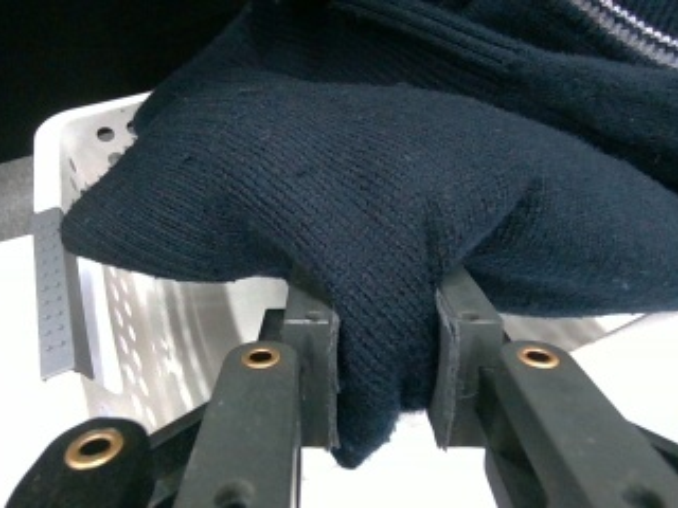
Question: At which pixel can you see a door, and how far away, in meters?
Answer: No door in view, so I can't say.

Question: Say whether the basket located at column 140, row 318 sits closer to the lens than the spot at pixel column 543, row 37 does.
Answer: No.

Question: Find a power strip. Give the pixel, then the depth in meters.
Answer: No power strip in view, so I can't say.

